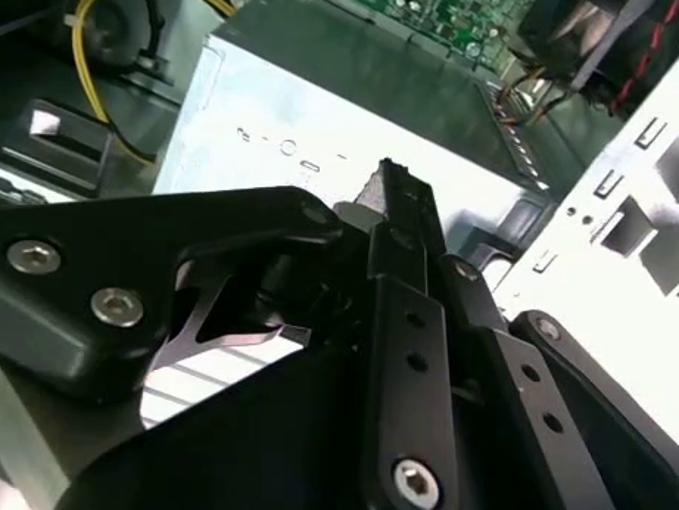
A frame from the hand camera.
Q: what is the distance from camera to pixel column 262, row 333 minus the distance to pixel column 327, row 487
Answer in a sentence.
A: The distance from the camera to pixel column 262, row 333 exceeds that to pixel column 327, row 487 by 0.042 m.
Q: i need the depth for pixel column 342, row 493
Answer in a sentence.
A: The picture puts pixel column 342, row 493 at a depth of 0.069 m.
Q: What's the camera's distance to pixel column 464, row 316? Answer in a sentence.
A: Pixel column 464, row 316 lies at roughly 0.111 m from the camera.
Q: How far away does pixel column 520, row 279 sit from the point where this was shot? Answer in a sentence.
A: The camera is separated from pixel column 520, row 279 by 0.228 m.
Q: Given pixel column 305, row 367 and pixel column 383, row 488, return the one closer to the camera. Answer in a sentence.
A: Out of pixel column 305, row 367 and pixel column 383, row 488, closest to the camera is pixel column 383, row 488.
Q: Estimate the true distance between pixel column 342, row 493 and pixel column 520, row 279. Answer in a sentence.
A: The direct distance between pixel column 342, row 493 and pixel column 520, row 279 works out to 0.175 m.
